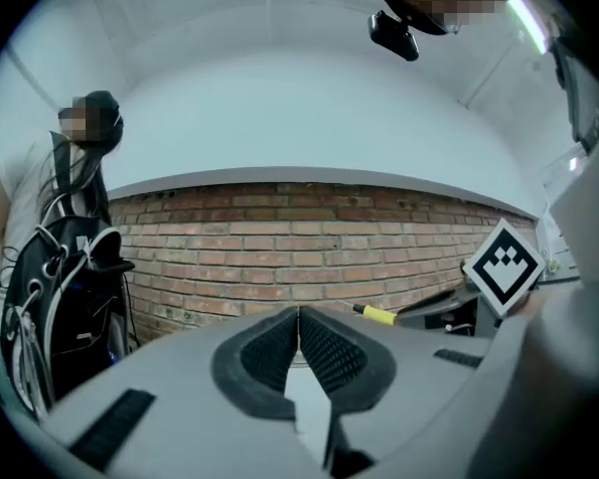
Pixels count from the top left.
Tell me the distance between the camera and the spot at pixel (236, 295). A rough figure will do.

Looks like 49 cm.

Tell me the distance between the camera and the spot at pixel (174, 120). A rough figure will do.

Looks like 50 cm.

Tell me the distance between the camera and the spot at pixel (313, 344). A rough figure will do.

Looks like 9 cm.

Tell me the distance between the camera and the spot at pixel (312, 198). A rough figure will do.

Looks like 59 cm.

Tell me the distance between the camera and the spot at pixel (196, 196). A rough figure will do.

Looks like 57 cm.

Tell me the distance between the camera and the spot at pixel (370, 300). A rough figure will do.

Looks like 51 cm.

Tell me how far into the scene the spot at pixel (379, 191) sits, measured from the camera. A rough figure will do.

It's about 61 cm away.

